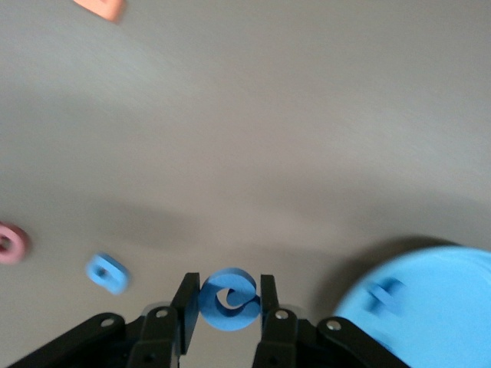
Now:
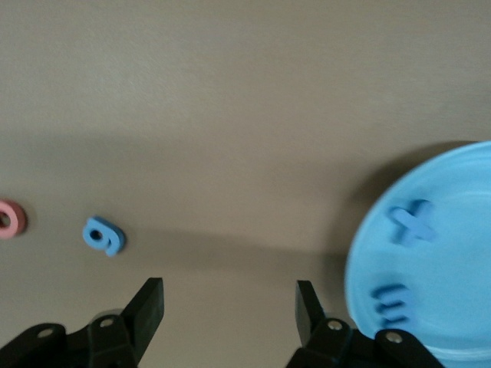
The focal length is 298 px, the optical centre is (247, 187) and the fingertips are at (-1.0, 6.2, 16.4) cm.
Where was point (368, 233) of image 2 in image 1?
[348, 300]
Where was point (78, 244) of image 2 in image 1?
[83, 277]
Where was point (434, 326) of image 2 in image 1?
out of view
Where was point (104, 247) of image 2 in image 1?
[108, 284]
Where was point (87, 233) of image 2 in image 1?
[93, 269]
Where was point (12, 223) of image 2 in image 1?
[16, 249]
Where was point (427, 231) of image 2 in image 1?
[396, 306]
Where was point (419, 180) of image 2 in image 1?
[397, 266]
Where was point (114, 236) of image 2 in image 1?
[121, 276]
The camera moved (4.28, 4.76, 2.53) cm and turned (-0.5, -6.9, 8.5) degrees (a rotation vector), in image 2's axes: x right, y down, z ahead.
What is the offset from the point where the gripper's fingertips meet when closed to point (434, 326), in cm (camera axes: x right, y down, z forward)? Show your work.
Match in image 1: out of view, so can't triangulate
Estimated depth: about 24.1 cm
Right of the camera: about 15.3 cm
Down from the camera: about 11.4 cm
From the fingertips = (right, down, depth) - fingertips = (15.3, 11.4, 24.1) - (-1.0, 6.2, 16.4) = (16.3, 5.2, 7.7) cm
Between the fingers? no
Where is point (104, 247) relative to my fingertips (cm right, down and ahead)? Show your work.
Match in image 1: (108, 284)
Lens distortion: small
Without the rotation = (108, 284) rotated by (0.5, 6.9, -8.5) degrees = (164, 293)
Parallax in x = 164 - 104 = 60 px
Pixels from centre = 164 - 247 = -83 px
Depth = (focal length * move right - pixels from centre * move ahead) / parallax = (298 * 4.28 - (-83) * 2.53) / 60 = (1275.44 - (-209.99)) / 60 = 1485.43 / 60 = 24.8 cm
Right of the camera: about -12.1 cm
Down from the camera: about 5.1 cm
From the fingertips = (right, down, depth) - fingertips = (-12.1, 5.1, 24.8) - (-1.0, 6.2, 16.4) = (-11.1, -1.1, 8.4) cm
Between the fingers? no
